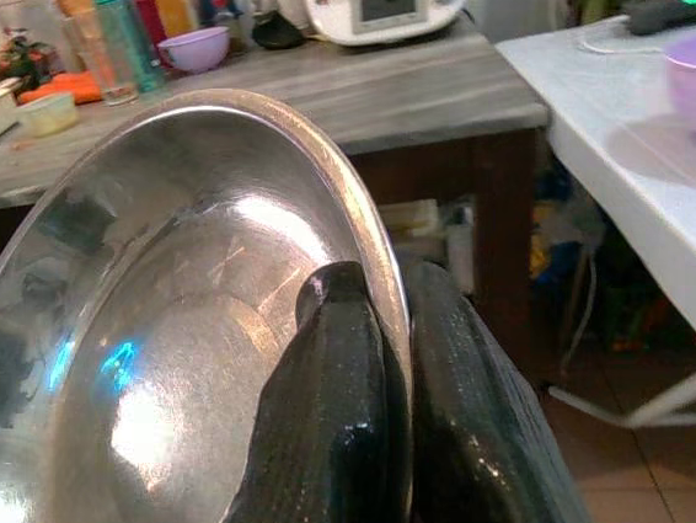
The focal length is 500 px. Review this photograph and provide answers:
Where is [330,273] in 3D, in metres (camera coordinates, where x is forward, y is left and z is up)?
(0.088, 0.003, -0.002)

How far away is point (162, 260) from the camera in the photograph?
6.59 inches

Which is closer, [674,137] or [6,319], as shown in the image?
[6,319]

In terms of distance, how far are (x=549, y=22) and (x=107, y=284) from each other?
1.134 m

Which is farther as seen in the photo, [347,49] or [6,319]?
[347,49]

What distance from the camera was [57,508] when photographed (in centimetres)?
15.3

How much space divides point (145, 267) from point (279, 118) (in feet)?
0.294

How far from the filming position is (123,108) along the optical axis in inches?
31.85

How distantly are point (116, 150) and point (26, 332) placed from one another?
7.2 centimetres

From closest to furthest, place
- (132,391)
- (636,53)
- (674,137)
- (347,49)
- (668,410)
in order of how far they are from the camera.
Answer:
(132,391)
(674,137)
(636,53)
(668,410)
(347,49)

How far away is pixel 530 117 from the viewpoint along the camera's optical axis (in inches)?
18.58

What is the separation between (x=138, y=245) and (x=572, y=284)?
2.901 feet

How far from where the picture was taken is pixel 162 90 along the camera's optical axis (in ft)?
2.861

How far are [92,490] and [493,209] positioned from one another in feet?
1.560

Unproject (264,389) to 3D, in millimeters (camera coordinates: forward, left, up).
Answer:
(69, 11, -18)

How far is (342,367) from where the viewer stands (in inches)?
2.55

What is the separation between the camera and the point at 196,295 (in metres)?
0.156

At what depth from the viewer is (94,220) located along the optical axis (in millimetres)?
164

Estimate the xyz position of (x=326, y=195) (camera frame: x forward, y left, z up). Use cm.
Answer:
(10.4, 0.4, 1.4)

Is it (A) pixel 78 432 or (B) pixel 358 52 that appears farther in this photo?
(B) pixel 358 52

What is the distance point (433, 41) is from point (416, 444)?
2.652ft

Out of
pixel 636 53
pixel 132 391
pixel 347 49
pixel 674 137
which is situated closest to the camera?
pixel 132 391

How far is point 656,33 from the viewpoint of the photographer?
619 millimetres
